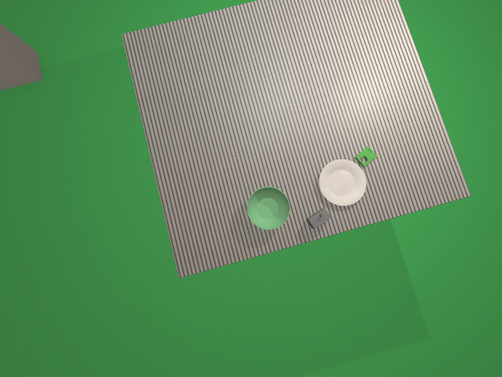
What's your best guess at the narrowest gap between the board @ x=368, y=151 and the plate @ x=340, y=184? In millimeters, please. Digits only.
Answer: 23
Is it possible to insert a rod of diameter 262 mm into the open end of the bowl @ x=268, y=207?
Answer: No.
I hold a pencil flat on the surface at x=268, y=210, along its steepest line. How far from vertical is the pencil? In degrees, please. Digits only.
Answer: 90
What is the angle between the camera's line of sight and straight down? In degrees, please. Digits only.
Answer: 7
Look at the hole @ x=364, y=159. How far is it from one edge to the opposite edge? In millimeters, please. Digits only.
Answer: 31
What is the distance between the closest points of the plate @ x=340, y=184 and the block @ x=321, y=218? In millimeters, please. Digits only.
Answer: 43
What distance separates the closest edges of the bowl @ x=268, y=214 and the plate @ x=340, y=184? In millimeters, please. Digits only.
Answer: 159
